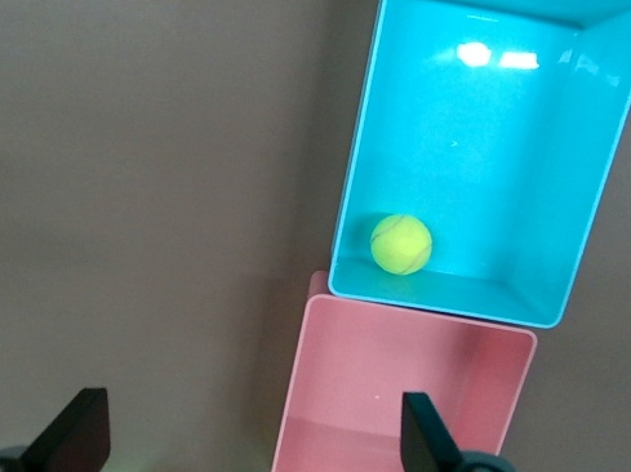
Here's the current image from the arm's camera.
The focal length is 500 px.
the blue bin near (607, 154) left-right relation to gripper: right
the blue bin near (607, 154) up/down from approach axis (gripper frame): 8.7cm up
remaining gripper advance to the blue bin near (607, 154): 31.3cm
